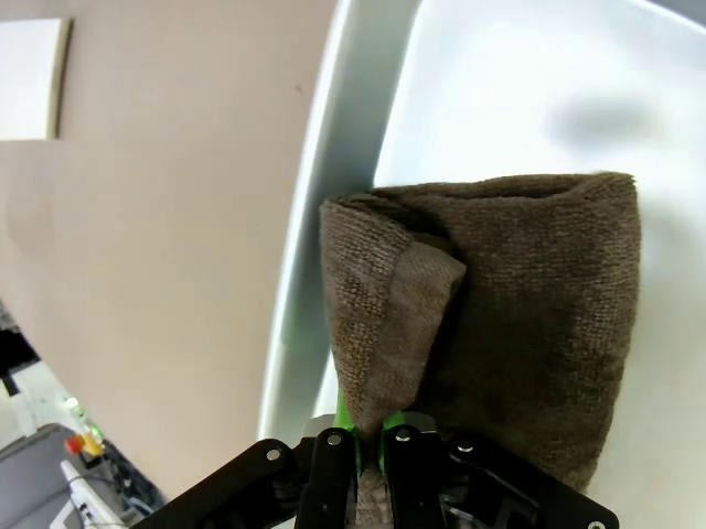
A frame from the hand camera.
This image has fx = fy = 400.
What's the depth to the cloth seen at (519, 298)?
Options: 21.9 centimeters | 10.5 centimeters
10.5 centimeters
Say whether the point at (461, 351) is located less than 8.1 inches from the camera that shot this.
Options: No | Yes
Yes
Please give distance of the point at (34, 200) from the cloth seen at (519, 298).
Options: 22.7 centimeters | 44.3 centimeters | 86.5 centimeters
44.3 centimeters
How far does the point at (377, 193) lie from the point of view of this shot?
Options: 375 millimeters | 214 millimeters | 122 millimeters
122 millimeters
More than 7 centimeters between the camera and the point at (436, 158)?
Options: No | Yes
Yes
